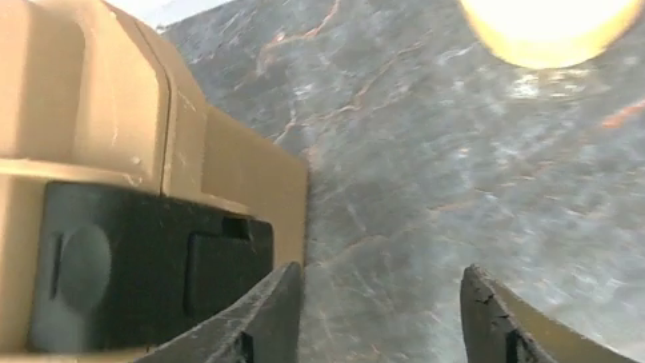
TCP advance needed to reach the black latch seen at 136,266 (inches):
0.4
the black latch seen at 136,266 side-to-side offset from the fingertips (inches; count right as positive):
-3.0
